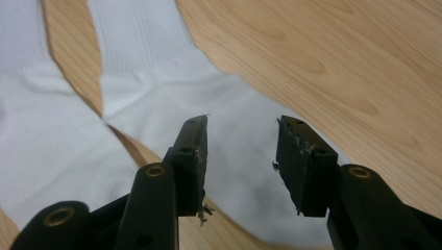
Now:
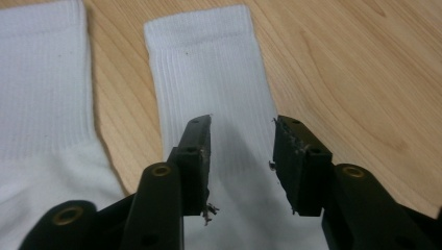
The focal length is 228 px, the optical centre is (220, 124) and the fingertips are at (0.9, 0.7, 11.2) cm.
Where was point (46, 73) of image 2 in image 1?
[7, 21]
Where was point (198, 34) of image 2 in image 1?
out of view
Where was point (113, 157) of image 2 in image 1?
[66, 72]
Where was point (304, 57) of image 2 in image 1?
out of view
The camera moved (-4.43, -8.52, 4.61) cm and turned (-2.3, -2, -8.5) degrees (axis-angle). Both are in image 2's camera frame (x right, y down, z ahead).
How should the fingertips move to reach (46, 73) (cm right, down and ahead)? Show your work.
In image 1: (7, 21)
Lens distortion: small
Corrected for the turn = (7, 21) rotated by (2.3, 2, 8.5) degrees = (35, -17)
Parallax in y = -17 - 73 = -90 px
Pixels from centre = -17 - 124 = -141 px
Depth = (focal length * move down - pixels from centre * move ahead) / parallax = (228 * (-8.52) - (-141) * 4.61) / (-90) = (-1942.56 - (-650.01)) / (-90) = -1292.55 / (-90) = 14.4 cm
Right of the camera: about -11.2 cm
Down from the camera: about -3.3 cm
Offset = (right, down, depth) - fingertips = (-11.2, -3.3, 14.4) - (0.9, 0.7, 11.2) = (-12.1, -4.0, 3.2) cm
Between the fingers? no
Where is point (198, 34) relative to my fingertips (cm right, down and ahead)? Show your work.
In image 1: out of view, so can't triangulate
Depth by eye: about 15.3 cm
Right of the camera = (x - centre x) * depth / focal length = (198 - 220) * 15.3 / 228 = -1.5 cm
Down from the camera = (y - centre y) * depth / focal length = (34 - 124) * 15.3 / 228 = -6.0 cm
Offset = (right, down, depth) - fingertips = (-1.5, -6.0, 15.3) - (0.9, 0.7, 11.2) = (-2.4, -6.7, 4.1) cm
Between the fingers? no
